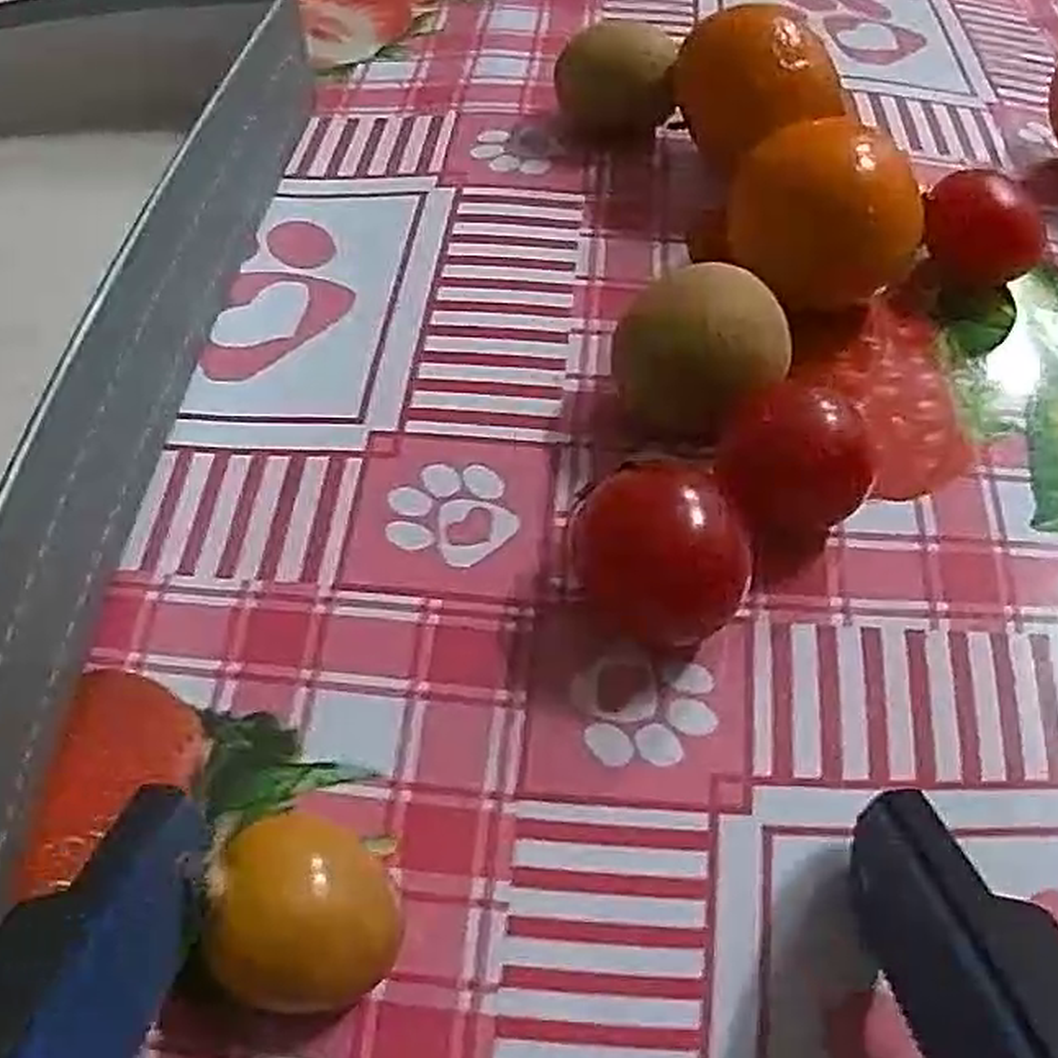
Suppose the kiwi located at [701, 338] and a cup placed at the exact middle of the image trade positions. Which way does the kiwi travel, left or right?
Left

Suppose another picture is butted against this photo's right edge. Is the kiwi nearer that shared border than the opposite edge?
Yes

Which vertical edge of the frame is not the closest one to the tray located at [46, 220], left or right?
Right

